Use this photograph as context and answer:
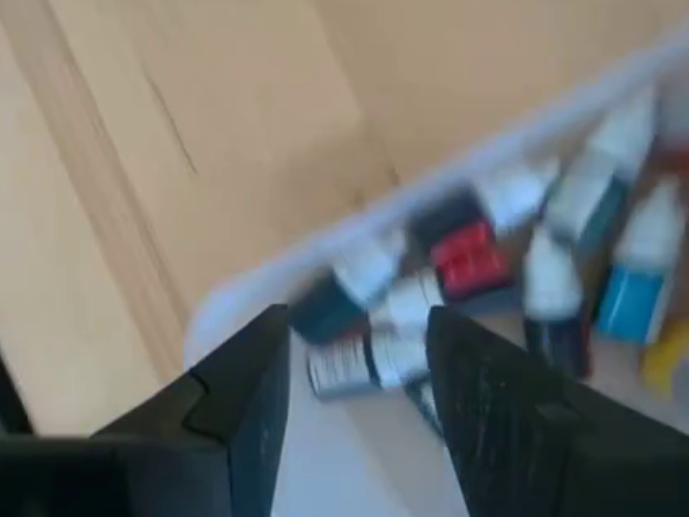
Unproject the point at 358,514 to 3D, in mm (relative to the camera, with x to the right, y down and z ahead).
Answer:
(5, 97, 201)

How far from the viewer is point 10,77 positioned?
8.00 inches

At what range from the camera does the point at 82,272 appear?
209mm

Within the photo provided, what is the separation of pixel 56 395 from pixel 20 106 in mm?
122

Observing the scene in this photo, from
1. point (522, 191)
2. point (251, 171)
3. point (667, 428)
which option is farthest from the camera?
point (251, 171)

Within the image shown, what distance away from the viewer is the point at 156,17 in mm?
188

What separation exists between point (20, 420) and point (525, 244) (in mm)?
219

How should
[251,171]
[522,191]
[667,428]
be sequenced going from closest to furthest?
1. [667,428]
2. [522,191]
3. [251,171]

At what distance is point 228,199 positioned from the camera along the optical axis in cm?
19.6

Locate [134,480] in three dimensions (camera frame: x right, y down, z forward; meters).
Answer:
(-0.015, 0.015, 0.036)

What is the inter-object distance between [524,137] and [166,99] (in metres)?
0.129

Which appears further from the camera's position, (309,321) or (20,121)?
(20,121)

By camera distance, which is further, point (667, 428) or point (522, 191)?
point (522, 191)

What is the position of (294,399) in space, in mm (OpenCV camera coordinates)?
(-19, 53, 200)

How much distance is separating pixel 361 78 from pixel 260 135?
0.041 metres

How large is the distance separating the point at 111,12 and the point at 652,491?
215 millimetres

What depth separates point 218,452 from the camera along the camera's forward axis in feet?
0.183

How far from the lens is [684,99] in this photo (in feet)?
0.487

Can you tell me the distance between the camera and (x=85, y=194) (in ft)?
0.673

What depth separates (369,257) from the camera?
0.175m

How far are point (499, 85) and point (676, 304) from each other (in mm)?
91

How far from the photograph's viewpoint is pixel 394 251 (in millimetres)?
176
